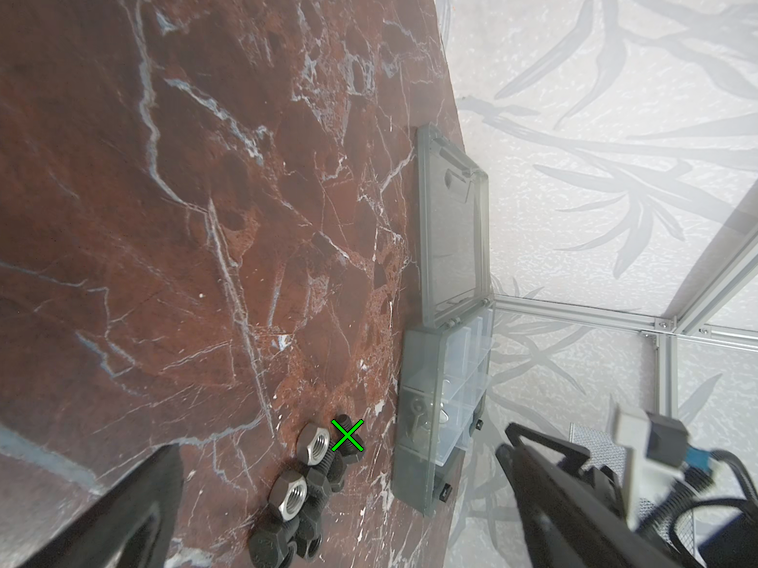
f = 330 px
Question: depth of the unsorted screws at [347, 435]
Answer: 26.4 cm, roughly.

